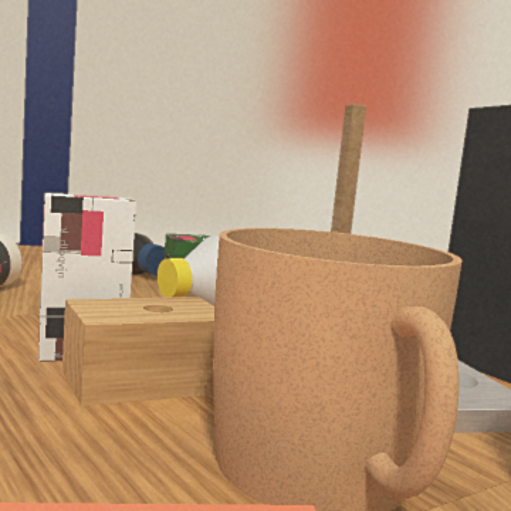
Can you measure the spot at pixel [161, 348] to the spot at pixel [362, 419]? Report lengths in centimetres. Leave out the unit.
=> 13.0
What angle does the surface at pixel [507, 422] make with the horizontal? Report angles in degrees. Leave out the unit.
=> 90
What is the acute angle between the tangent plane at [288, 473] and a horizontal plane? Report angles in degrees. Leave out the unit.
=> 83
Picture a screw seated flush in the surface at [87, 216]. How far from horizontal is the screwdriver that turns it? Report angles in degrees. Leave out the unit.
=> 0
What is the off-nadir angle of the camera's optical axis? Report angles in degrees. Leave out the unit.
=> 81
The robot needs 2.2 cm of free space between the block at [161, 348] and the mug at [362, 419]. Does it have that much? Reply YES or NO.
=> YES
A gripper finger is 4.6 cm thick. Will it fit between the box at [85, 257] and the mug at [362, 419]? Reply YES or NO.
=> YES
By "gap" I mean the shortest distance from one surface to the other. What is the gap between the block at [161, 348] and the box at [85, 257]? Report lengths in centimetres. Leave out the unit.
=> 0.9
